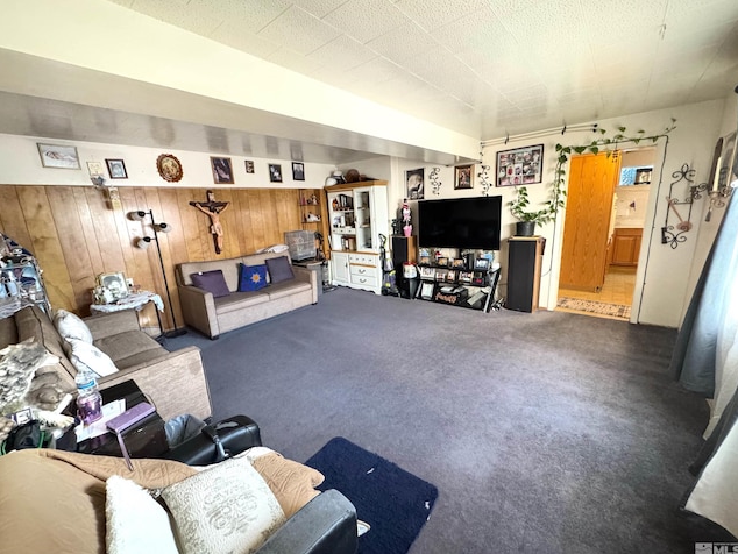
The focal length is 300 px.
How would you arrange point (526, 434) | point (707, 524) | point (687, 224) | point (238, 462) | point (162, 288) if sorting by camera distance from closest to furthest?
point (238, 462)
point (707, 524)
point (526, 434)
point (687, 224)
point (162, 288)

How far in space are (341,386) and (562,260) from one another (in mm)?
4454

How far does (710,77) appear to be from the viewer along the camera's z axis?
7.17ft

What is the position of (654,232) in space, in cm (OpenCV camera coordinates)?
(310, -48, 321)

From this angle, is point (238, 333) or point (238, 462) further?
point (238, 333)

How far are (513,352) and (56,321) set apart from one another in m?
3.76

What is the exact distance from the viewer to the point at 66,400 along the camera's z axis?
1.27 m

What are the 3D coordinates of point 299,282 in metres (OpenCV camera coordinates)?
(-1.04, 0.08, 4.48)

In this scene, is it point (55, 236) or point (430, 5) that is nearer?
point (430, 5)

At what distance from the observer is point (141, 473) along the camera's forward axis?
991 millimetres

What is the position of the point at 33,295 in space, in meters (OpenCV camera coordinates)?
(-2.77, 0.15, 2.47)

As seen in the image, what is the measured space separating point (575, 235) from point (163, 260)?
19.8 feet

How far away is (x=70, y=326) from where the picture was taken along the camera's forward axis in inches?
83.2

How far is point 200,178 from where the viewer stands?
3.97 m

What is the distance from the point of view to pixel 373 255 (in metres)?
5.07

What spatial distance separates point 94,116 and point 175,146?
123cm

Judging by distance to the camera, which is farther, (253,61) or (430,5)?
(253,61)

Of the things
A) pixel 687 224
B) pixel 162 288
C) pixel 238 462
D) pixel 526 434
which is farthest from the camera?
pixel 162 288

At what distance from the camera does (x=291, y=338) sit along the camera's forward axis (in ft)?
11.3

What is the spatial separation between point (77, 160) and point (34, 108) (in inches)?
42.9

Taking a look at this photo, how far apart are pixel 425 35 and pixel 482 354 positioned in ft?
8.31

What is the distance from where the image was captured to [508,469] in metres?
1.63

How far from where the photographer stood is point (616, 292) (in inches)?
184
